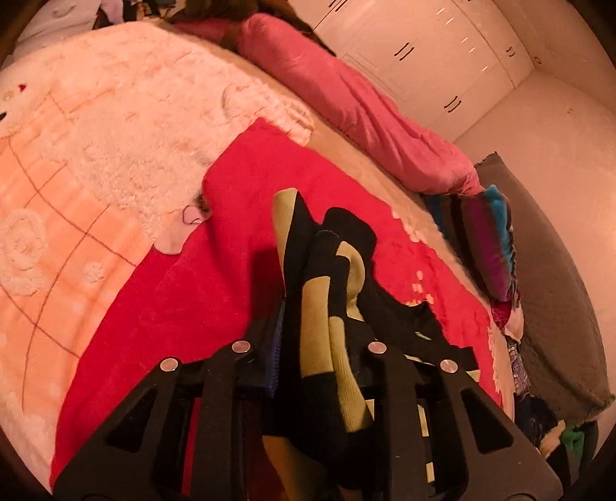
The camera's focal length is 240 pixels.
> The spot at pixel column 362, row 384 — depth, in inches? Round it. Digits only.
3
> Depth estimate for the spot at pixel column 398, row 196, please. Answer in inches. Round it. Digits only.
24
> What's the depth to the spot at pixel column 140, row 210, in inches? Round it. Digits only.
6
> From where the camera is, is the spot at pixel column 145, row 215 the more distant one compared to the spot at pixel column 380, row 241?
no
> What's the camera-distance offset of the spot at pixel column 504, row 259 beyond the spot at pixel column 188, row 266, in inches? Round it. Digits only.
19
